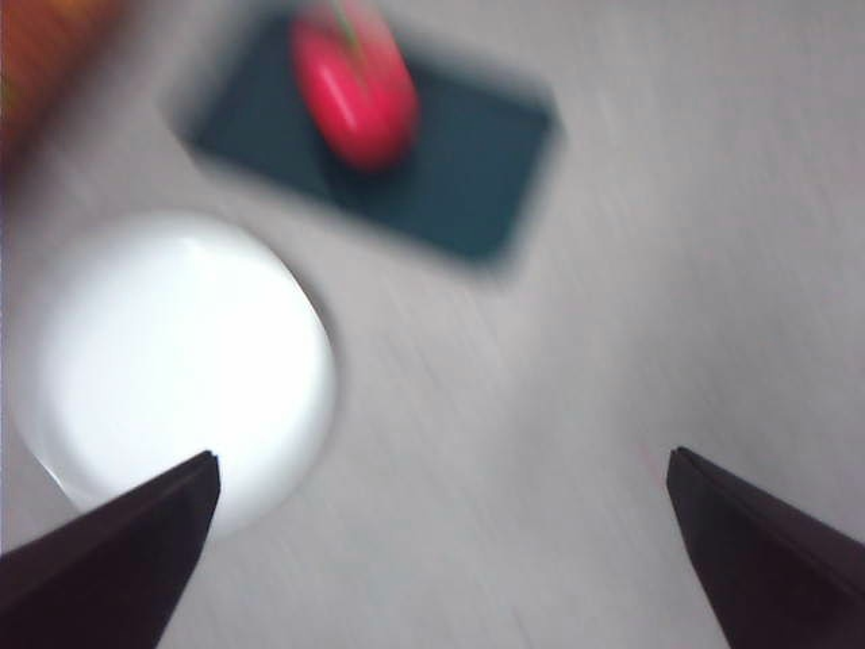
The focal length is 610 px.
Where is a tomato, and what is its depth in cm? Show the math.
Pixel: (358, 84)
Opposite edges: (306, 106), (404, 63)
Size in the image = √((404 − 306)² + (106 − 63)²) = 107 px
Actual size ≈ 7.5 cm
Depth = focal length × actual size ÷ size in the image = 610 × 7.5 ÷ 107 = 42.8 cm
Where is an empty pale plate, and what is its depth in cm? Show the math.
Pixel: (177, 367)
Opposite edges: (81, 238), (259, 515)
Size in the image = √((259 − 81)² + (515 − 238)²) = 329 px
Actual size ≈ 23.1 cm
Depth = focal length × actual size ÷ size in the image = 610 × 23.1 ÷ 329 = 42.8 cm
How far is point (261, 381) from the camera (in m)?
0.402
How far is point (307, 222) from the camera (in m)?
0.447
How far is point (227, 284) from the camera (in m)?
0.420
